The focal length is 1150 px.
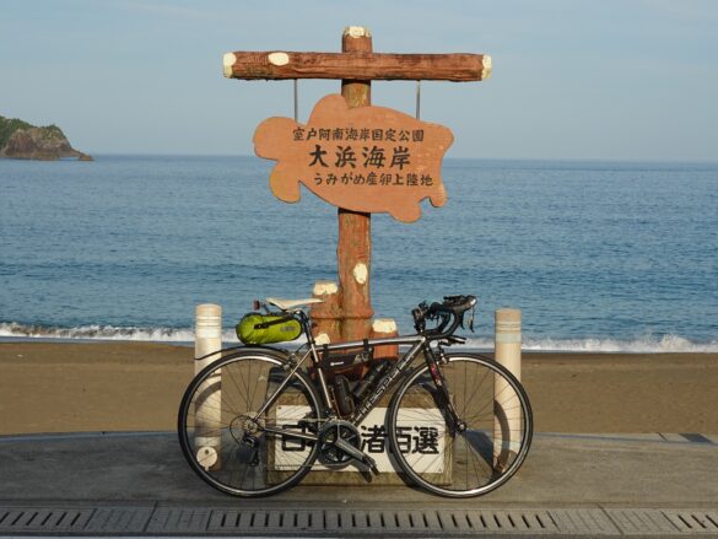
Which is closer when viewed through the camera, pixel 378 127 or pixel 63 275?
pixel 378 127

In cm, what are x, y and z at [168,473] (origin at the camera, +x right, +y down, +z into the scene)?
(-115, 123, 696)

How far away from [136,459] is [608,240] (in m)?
38.9

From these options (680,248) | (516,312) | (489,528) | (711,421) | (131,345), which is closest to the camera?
(489,528)

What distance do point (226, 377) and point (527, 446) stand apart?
769 centimetres

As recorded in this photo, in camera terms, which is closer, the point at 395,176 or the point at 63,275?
the point at 395,176

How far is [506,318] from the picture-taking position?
6.96 m

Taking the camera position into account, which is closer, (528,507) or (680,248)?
(528,507)

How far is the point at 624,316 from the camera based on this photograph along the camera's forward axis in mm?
26371

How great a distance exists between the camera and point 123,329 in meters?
22.5

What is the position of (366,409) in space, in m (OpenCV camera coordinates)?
(0.04, 0.80, 6.57)

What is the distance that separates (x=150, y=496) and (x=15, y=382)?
8181mm

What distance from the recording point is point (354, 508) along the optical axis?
6313 mm

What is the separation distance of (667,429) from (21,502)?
25.1ft

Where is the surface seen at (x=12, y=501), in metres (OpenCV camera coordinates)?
(-1.91, 1.28, 6.35)

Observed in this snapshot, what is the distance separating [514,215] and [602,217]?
426cm

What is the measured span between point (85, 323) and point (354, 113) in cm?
1791

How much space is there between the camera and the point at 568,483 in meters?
6.80

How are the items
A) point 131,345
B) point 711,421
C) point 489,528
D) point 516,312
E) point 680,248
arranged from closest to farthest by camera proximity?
point 489,528, point 516,312, point 711,421, point 131,345, point 680,248

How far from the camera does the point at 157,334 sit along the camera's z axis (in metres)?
22.0

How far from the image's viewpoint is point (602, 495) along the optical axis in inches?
258

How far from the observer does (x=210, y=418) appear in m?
6.87

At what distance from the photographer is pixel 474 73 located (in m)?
7.33
